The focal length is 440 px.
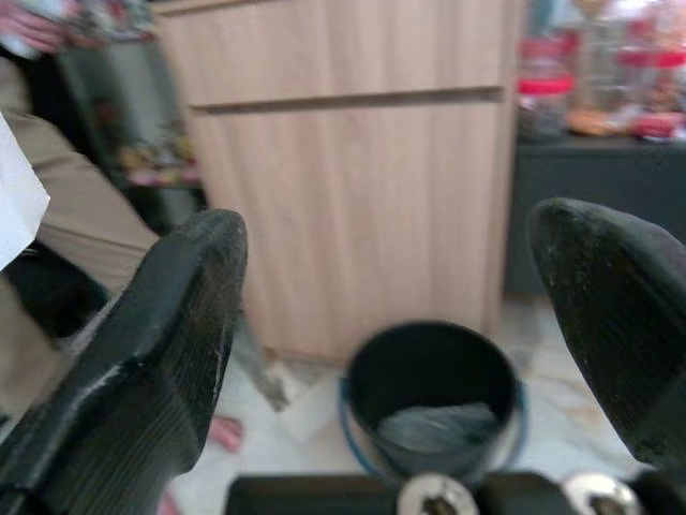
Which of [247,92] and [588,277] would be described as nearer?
[588,277]

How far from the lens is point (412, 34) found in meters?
0.593

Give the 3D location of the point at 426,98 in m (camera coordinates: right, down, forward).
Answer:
(0.125, -0.219, 0.636)

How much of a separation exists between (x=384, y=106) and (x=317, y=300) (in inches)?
17.27

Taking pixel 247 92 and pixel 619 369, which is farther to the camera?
pixel 247 92

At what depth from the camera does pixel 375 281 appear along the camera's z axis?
854 mm

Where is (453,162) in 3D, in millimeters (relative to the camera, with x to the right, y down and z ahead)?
(176, -133, 676)

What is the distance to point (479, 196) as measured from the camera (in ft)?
2.274

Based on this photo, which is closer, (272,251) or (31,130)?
(31,130)

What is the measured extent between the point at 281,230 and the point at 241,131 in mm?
201

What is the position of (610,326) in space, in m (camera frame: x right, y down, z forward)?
(0.046, 0.013, 0.073)

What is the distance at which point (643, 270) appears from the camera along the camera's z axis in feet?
0.214

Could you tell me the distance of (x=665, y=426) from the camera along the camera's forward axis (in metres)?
0.065

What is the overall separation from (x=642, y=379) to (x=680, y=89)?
101.9cm

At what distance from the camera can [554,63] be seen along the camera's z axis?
81.1 cm

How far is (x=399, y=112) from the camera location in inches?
25.93

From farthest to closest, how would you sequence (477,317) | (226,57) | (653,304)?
(477,317) > (226,57) > (653,304)

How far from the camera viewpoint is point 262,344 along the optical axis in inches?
42.25

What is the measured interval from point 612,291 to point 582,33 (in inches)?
35.31

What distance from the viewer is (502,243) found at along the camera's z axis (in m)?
0.729

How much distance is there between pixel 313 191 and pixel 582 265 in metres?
0.722

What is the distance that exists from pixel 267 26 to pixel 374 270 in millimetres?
454

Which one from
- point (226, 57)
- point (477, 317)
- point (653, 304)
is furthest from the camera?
point (477, 317)
